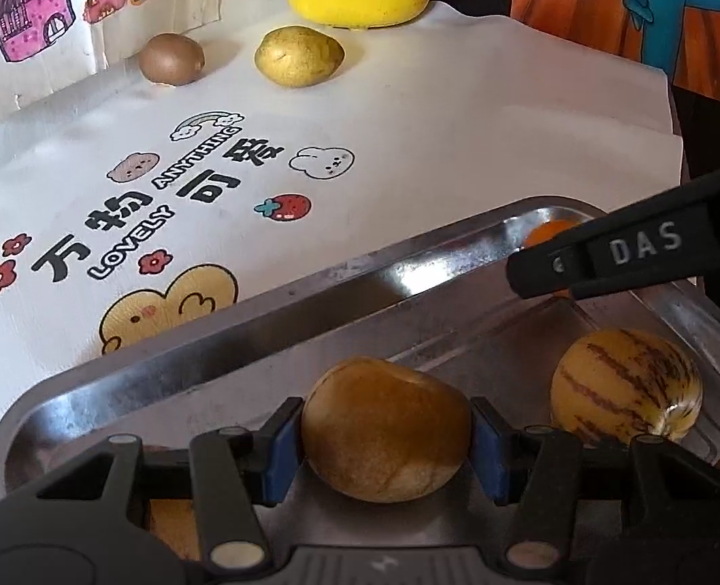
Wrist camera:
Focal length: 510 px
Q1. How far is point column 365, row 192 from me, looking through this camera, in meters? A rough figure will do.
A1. 0.29 m.

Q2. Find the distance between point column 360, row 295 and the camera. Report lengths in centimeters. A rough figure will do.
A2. 21 cm.

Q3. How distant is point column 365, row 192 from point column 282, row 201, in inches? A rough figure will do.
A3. 2 in.

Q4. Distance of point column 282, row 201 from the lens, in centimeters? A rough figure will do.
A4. 29 cm.

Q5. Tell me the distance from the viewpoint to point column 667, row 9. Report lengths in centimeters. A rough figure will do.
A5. 62 cm.

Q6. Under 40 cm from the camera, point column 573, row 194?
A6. Yes.

